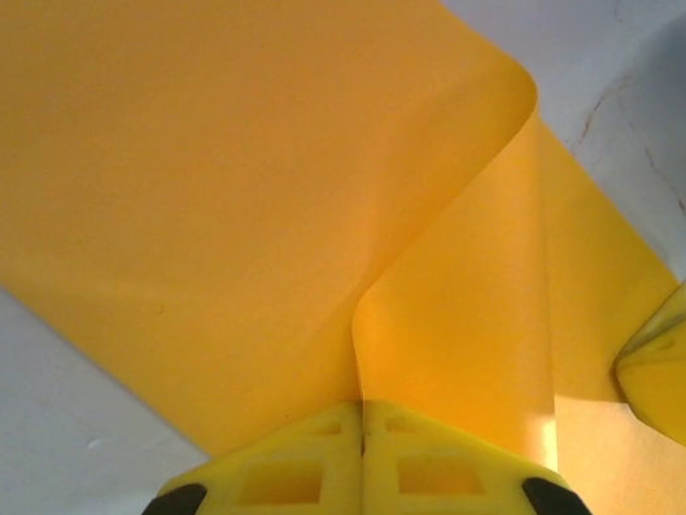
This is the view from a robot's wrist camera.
Operator: Pixel (448, 91) — depth (centimeters)? Number only.
Robot: 10.9
Operator: Pixel (384, 505) — depth (centimeters)? Number only.
Robot: 6.1
Operator: Pixel (428, 256) — depth (centimeters)? Number only.
Robot: 10.3
Operator: Pixel (279, 330) — depth (centimeters)? Number only.
Robot: 9.7
Operator: Pixel (473, 317) — depth (centimeters)? Number only.
Robot: 10.2
Operator: Pixel (547, 369) — depth (centimeters)? Number only.
Robot: 10.9
